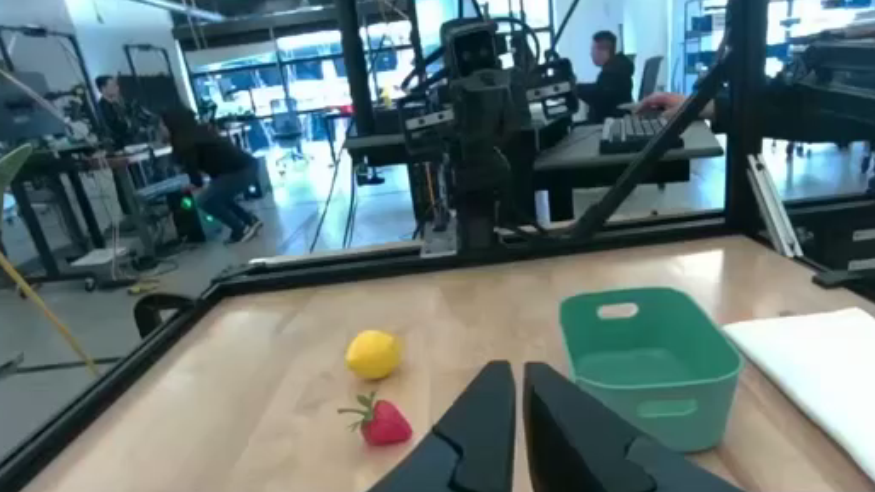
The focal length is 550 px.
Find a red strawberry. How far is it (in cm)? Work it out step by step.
Pixel: (385, 426)
Endpoints: (362, 433), (395, 406)
Size in the image = sqrt((395 - 362)**2 + (433 - 406)**2) = 43 px
Physical size ~ 2.9 cm
Distance from the camera = focal length * physical size / size in the image = 550 * 2.9 / 43 = 37.1 cm
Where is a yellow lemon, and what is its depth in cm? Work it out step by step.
Pixel: (373, 354)
Endpoints: (346, 354), (399, 354)
Size in the image = 399 - 346 = 53 px
Physical size ~ 4.6 cm
Distance from the camera = focal length * physical size / size in the image = 550 * 4.6 / 53 = 47.7 cm
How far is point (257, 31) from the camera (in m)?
4.168
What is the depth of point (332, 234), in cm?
351.7
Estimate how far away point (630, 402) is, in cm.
32.1
